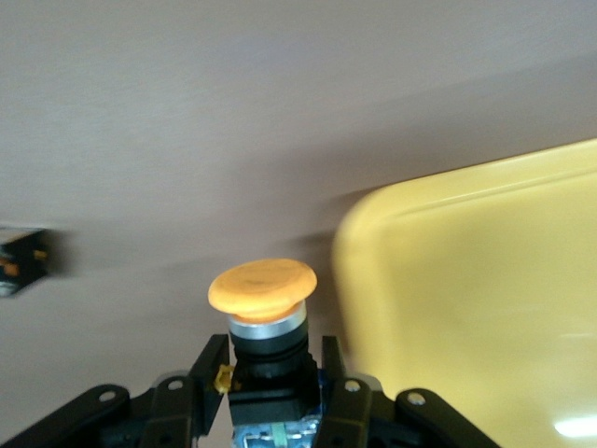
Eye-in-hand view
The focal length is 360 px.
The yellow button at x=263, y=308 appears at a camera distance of 0.127 m.
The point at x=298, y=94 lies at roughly 0.188 m from the camera.
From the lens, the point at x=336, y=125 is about 0.191 m away.
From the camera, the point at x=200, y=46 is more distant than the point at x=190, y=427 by 0.092 m.
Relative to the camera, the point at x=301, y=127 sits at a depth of 0.192 m.
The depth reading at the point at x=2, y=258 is 0.173 m.
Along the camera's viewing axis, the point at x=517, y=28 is 0.180 m out.
